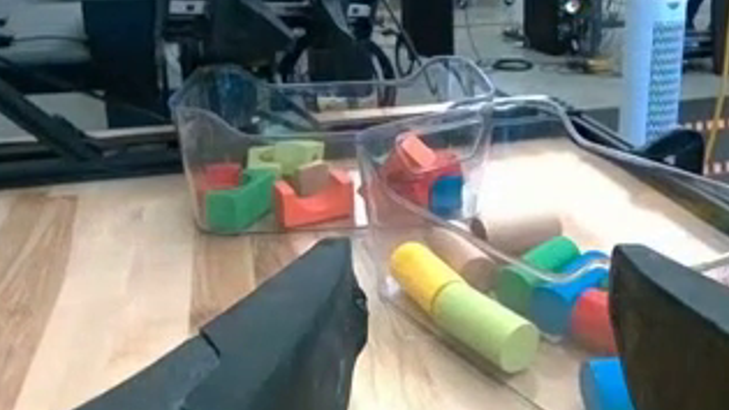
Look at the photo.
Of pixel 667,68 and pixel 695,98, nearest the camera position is pixel 667,68.
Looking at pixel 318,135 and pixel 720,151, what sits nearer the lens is pixel 318,135.
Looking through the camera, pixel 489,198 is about 65.3 centimeters away.
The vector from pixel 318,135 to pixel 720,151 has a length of 308.0 centimeters.
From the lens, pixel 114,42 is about 109.4 centimeters away.
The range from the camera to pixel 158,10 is 56.4 centimeters.
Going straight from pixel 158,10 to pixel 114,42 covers 57.5 centimeters.
